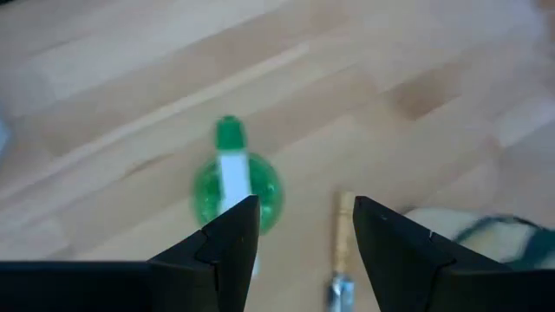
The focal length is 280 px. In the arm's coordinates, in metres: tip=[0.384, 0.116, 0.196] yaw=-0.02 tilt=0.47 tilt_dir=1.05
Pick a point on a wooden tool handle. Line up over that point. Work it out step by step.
Wooden tool handle: pixel (343, 228)
Going straight down, the gripper lands at: (245, 187)
Offset right in the image ≈ 0.112 m
Offset up in the image ≈ -0.048 m
Image right, in the arm's axes = (cos(yaw), sin(yaw)) = (cos(-0.02), sin(-0.02)) = (1.000, -0.020)
Image up, in the arm's axes = (-sin(yaw), cos(yaw)) = (0.020, 1.000)
Move = offset right · image right + offset up · image up = 0.112 · (1.000, -0.020) + (-0.048) · (0.020, 1.000) = (0.111, -0.050) m
Goal = tip + move = (0.384, 0.116) + (0.111, -0.050) = (0.495, 0.066) m
Distance to move = √(0.111² + (-0.050)²) = 0.122 m
Lined up before moving (within 0.02 m)? 0.122 ≥ 0.02, so no
